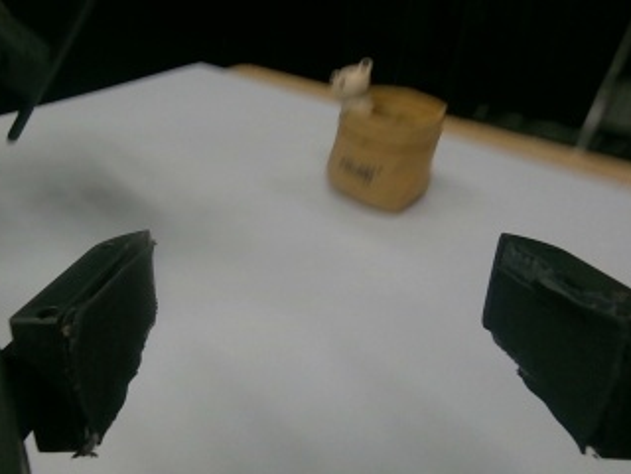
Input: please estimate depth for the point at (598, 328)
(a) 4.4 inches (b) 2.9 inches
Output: b
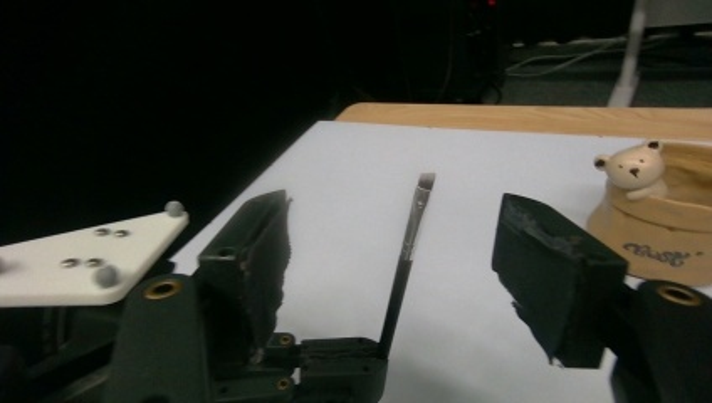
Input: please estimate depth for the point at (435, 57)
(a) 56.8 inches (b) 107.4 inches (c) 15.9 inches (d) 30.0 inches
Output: a
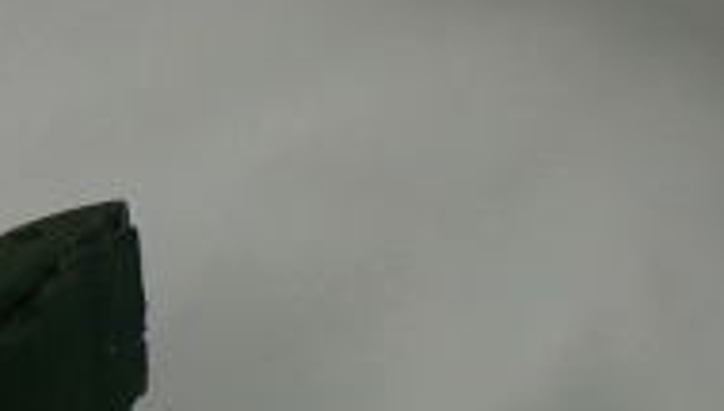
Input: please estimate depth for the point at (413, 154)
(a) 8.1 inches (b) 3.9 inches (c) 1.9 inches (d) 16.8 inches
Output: a
